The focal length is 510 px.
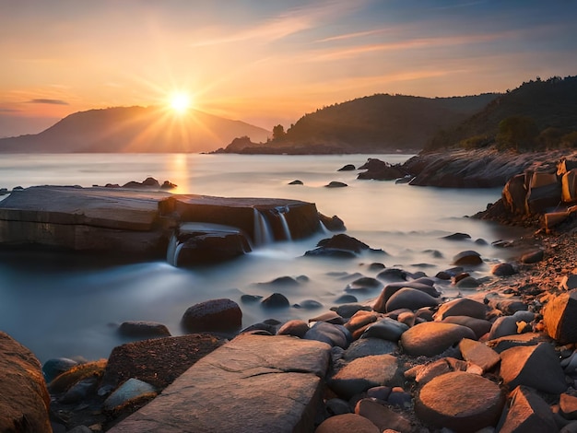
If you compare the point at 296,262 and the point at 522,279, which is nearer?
the point at 522,279

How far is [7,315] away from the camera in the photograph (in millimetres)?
8438

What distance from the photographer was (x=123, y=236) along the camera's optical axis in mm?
10922

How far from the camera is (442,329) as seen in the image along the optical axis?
4461 millimetres

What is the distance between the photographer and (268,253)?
11477 millimetres

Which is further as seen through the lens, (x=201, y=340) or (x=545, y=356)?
(x=201, y=340)

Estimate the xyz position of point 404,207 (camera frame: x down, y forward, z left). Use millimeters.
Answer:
(-357, 20641, -4717)

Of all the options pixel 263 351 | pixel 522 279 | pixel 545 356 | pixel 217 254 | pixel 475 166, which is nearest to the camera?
pixel 545 356

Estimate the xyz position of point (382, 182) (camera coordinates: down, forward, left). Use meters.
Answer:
(-2.22, 33.44, -6.24)

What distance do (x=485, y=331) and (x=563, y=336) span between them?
0.93 meters

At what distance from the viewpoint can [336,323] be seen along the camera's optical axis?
5.93 metres

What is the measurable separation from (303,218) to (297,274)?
327 centimetres

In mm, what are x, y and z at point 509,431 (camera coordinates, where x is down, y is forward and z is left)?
(1215, 2857, -1246)

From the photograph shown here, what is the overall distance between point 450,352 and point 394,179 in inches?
1285

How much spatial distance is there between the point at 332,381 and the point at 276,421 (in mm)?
1050

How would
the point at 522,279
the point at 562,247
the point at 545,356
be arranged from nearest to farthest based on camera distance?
the point at 545,356
the point at 522,279
the point at 562,247

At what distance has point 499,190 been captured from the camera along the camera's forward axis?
24.4 m

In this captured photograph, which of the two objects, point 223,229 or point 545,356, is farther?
point 223,229

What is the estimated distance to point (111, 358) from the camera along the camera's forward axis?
4535 millimetres

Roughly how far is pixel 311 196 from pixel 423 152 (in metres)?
30.7

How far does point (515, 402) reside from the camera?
3059 millimetres

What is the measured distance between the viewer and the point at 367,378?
386 cm

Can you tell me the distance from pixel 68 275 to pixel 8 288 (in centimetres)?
106
